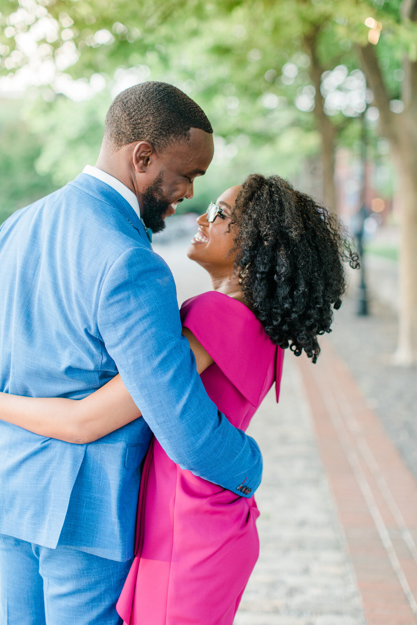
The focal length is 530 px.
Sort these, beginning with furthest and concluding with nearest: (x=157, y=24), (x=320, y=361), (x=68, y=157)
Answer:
(x=68, y=157)
(x=320, y=361)
(x=157, y=24)

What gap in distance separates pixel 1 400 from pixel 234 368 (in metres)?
0.70

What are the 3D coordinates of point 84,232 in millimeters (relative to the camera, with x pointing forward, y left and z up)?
(1444, 342, 220)

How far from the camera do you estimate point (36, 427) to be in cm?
152

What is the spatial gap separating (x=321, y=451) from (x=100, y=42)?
554 cm

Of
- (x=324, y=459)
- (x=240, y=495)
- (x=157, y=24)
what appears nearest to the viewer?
(x=240, y=495)

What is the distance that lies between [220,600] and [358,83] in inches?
587

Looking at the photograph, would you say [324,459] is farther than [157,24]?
No

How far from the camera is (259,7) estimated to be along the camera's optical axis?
6422 mm

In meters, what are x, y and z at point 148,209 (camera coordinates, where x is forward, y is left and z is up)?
(1.69, 0.19, 0.33)

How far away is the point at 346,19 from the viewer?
5.64 m

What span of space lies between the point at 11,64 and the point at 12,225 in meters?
4.82

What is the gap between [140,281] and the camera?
1.36 m

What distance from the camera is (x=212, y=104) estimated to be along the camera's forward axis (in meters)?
12.7

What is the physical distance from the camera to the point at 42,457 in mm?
1538

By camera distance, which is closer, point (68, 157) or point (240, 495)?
point (240, 495)

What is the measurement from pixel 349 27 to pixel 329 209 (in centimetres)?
444

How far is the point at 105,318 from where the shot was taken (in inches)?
53.6

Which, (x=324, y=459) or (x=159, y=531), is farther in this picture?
(x=324, y=459)

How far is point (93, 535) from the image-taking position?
5.01 ft

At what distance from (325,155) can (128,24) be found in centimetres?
847

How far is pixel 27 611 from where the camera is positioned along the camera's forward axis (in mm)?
1731

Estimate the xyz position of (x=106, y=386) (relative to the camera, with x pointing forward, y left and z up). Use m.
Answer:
(1.47, 0.29, -0.21)
